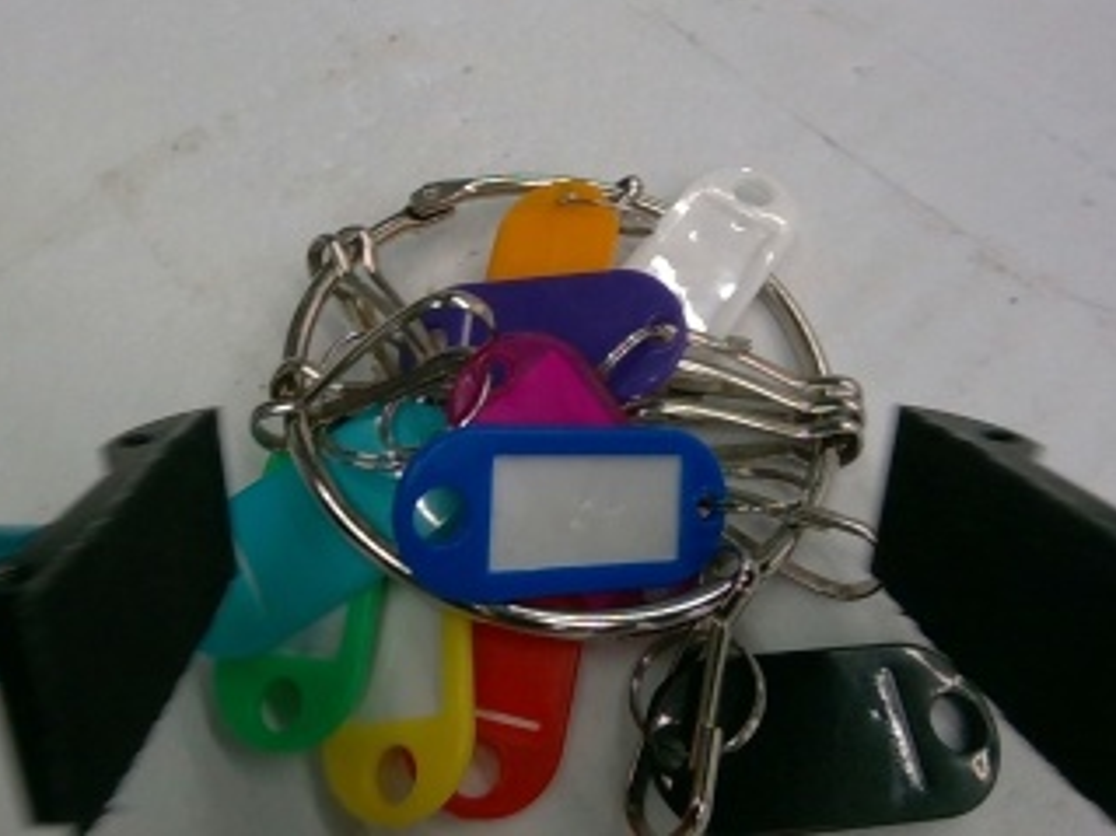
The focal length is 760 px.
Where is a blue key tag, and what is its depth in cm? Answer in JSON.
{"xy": [571, 512], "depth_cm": 9.7}
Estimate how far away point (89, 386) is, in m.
0.13
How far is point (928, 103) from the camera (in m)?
0.16
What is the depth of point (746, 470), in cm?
11.5
